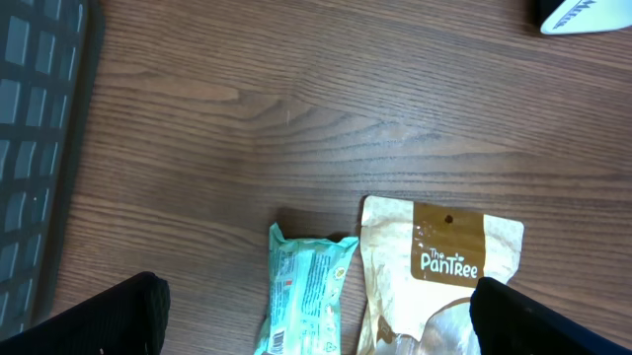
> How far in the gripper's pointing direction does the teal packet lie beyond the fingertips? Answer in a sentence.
Measured along the approach axis, the fingertips are short of the teal packet by 13.8 cm.
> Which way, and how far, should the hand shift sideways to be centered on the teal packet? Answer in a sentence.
Taken left-right from the claw, the teal packet is located 0.7 cm to the left.
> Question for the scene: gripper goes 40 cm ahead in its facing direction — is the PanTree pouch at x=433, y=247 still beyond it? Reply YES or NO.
NO
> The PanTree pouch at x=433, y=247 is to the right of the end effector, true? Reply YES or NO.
YES
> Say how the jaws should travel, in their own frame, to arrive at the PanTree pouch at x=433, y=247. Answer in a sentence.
The TCP reaches the PanTree pouch at x=433, y=247 after a tool-frame translation of 10.0 cm to the right, 10.1 cm down and 15.0 cm forward.
